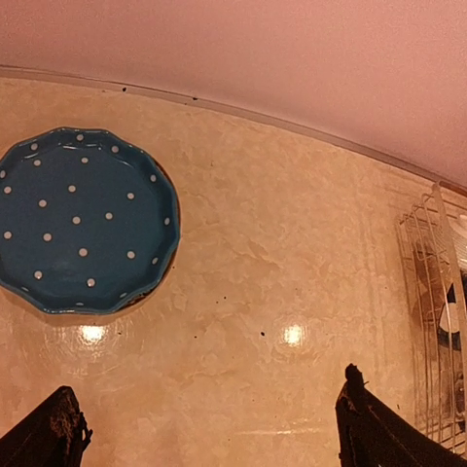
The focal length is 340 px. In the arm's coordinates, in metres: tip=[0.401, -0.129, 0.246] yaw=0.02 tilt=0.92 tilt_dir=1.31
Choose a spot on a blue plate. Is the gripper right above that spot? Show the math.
Blue plate: pixel (78, 216)
Going straight down, the gripper lands at: (125, 385)
Error right in the image ≈ -0.056 m
Error up in the image ≈ 0.153 m
Image right, in the arm's axes = (cos(yaw), sin(yaw)) = (cos(0.02), sin(0.02)) = (1.000, 0.020)
Image up, in the arm's axes = (-sin(yaw), cos(yaw)) = (-0.020, 1.000)
Move = error right × image right + error up × image up = -0.056 × (1.000, 0.020) + 0.153 × (-0.020, 1.000) = (-0.059, 0.152) m
Goal = tip + move = (0.401, -0.129) + (-0.059, 0.152) = (0.342, 0.023) m
Length of the move = √((-0.059)² + 0.152²) = 0.163 m
Lined up (within 0.02 m)? 0.163 ≥ 0.02, so no
